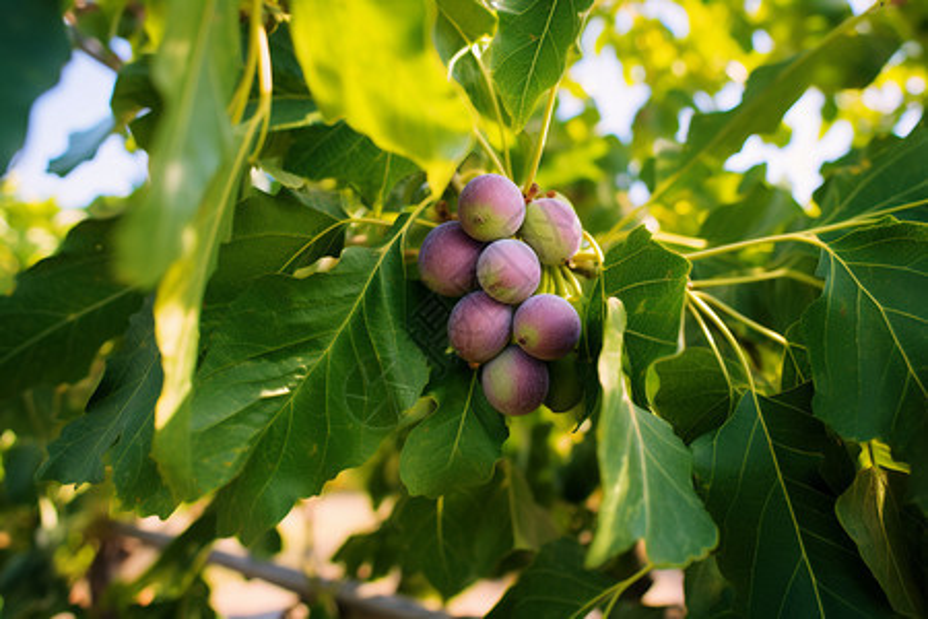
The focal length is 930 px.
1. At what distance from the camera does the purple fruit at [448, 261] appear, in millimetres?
492 millimetres.
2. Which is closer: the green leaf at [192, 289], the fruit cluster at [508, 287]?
The green leaf.
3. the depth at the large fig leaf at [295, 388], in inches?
18.5 inches.
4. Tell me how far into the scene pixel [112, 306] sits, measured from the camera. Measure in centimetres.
58.6 centimetres.
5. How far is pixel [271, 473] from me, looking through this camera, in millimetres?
461 millimetres.
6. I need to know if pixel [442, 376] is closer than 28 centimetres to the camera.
Nope.
